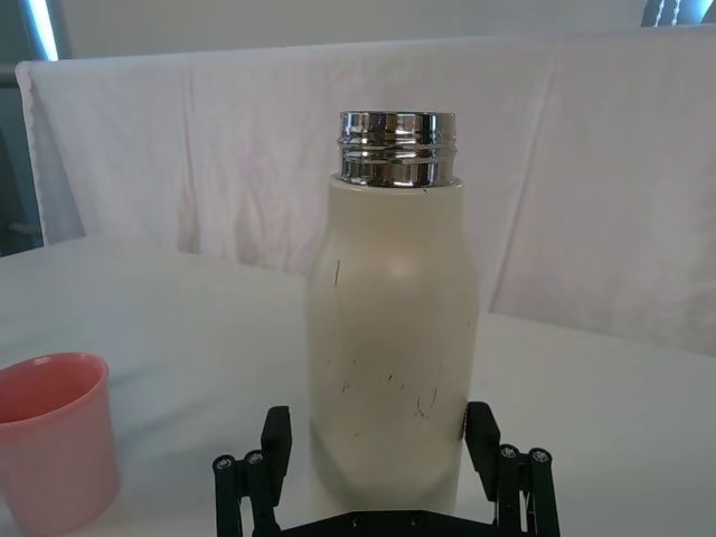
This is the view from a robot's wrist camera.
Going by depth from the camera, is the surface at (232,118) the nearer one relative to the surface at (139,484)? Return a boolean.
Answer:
False
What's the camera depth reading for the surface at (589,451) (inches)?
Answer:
It's roughly 12.3 in from the lens.
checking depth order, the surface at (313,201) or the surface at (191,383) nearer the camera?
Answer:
The surface at (191,383), it seems.
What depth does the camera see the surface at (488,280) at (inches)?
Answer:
About 22.1 in.
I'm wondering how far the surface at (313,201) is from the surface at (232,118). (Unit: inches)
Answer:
My estimate is 7.2 in.
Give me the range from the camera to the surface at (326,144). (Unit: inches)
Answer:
Roughly 24.3 in from the viewpoint.
